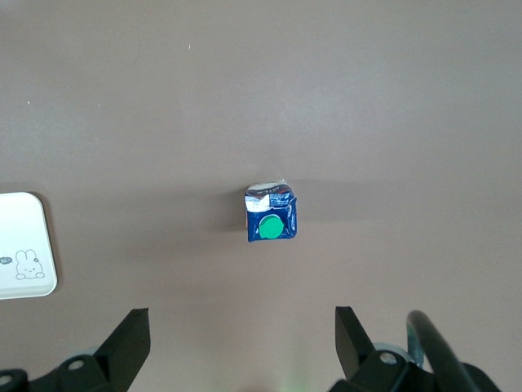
Query: How far am I from the milk at pixel column 271, row 219, measured at the fingertips?
Result: Approximately 10.5 inches
